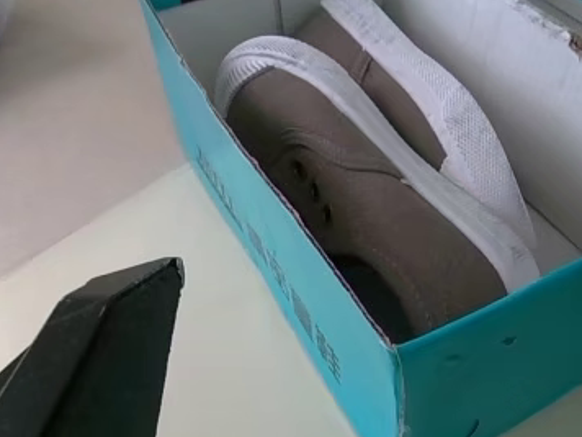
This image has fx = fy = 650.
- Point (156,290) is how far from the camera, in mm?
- I'd say 92 mm.
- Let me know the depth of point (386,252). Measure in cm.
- The camera is 22.3 cm from point (386,252).
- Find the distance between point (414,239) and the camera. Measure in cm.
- Roughly 21.7 cm.
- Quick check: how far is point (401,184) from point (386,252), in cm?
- Somewhere around 2.5 cm.
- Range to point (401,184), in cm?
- Roughly 22.6 cm from the viewpoint.
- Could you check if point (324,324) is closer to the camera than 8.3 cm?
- No.
